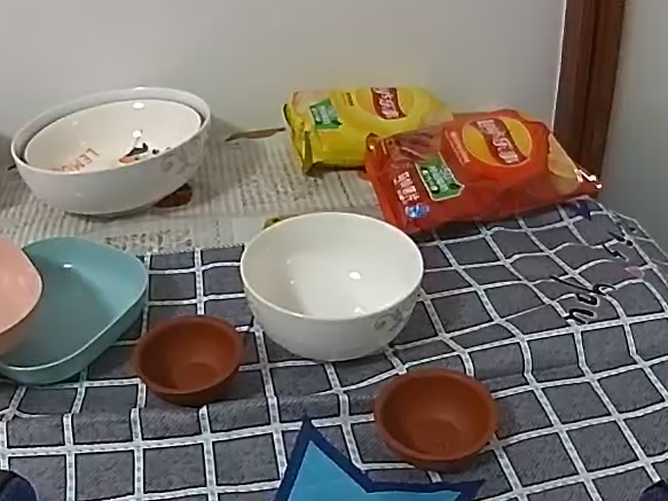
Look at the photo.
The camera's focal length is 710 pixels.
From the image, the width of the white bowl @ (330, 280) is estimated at 11.8 cm.
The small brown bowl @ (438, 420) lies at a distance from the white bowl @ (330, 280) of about 14.4 cm.
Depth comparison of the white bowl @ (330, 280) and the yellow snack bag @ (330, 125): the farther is the yellow snack bag.
